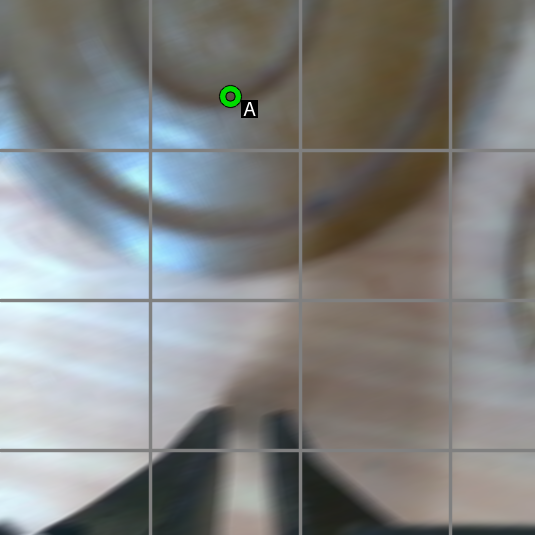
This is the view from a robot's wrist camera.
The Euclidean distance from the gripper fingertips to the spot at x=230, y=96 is 7.7 cm.
